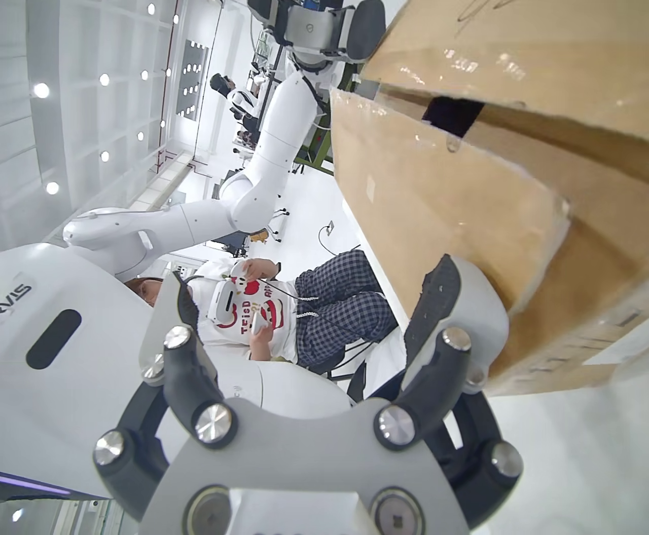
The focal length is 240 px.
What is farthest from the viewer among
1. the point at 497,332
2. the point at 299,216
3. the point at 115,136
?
the point at 115,136

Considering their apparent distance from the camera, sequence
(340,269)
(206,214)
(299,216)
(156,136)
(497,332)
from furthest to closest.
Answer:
1. (156,136)
2. (299,216)
3. (340,269)
4. (206,214)
5. (497,332)

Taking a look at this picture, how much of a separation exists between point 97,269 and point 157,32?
7126 mm

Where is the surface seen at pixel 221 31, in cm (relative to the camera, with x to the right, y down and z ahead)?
(-199.4, -500.9, 498.9)

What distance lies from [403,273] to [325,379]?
1.263 ft

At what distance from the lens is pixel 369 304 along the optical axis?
799mm

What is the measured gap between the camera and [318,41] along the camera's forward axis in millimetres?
280

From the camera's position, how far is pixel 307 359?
0.932 m

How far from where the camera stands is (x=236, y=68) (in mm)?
5298

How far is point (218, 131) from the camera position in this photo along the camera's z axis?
5.614 meters

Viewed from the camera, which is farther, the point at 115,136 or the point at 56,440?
the point at 115,136

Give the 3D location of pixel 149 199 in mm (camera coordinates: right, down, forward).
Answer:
(-3666, -1336, 5340)

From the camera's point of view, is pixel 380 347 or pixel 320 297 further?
pixel 320 297

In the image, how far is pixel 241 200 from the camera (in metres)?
0.510

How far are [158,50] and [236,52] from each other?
1636 mm

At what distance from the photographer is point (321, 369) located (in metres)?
0.989

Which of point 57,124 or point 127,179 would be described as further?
point 127,179

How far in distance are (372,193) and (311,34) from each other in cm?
24.3

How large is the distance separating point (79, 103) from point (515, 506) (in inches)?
232.76

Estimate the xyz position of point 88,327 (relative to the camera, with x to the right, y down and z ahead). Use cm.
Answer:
(-25.6, 7.7, 26.6)

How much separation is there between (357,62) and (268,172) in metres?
0.273

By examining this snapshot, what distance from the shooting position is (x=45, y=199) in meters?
3.524

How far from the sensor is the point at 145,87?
492.6 cm
